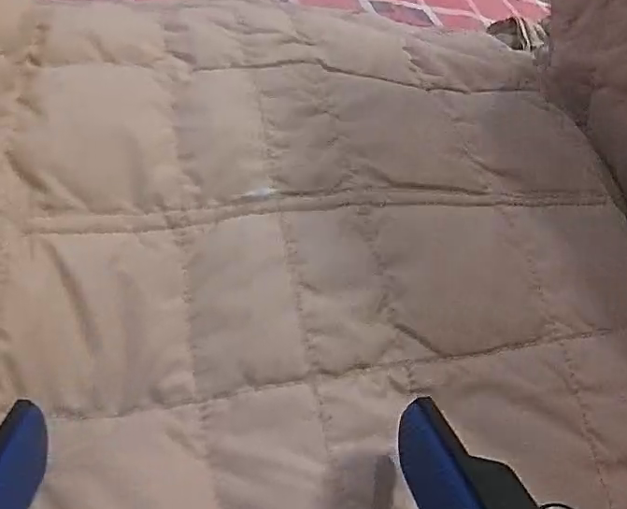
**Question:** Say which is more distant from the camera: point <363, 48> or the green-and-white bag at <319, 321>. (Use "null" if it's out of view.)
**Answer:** null

**Question:** I need the actual distance from the beige quilted jacket at <223, 254> to point <67, 227>, not the on-screen one. (Use "null" if it's out of view.)
**Answer:** 4.2 cm

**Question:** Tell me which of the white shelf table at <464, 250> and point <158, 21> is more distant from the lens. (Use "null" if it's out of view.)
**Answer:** null

**Question:** Which one's nearer, point <124, 102> or point <290, 35>?
**Answer:** Point <124, 102>

**Question:** distance camera point <39, 302>
**Answer:** 12.5 cm

